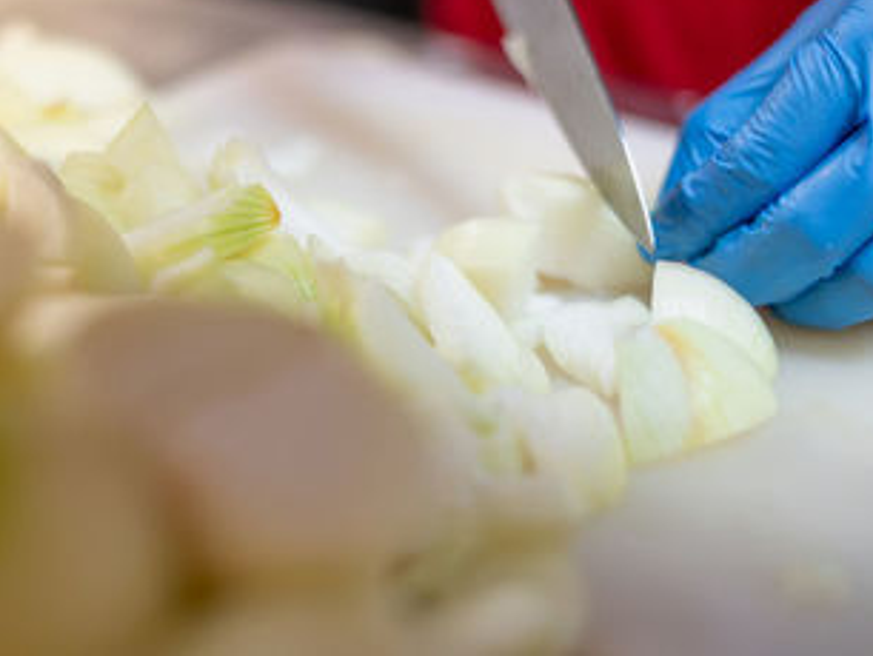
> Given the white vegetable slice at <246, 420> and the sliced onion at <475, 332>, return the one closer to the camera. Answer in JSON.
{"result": "white vegetable slice"}
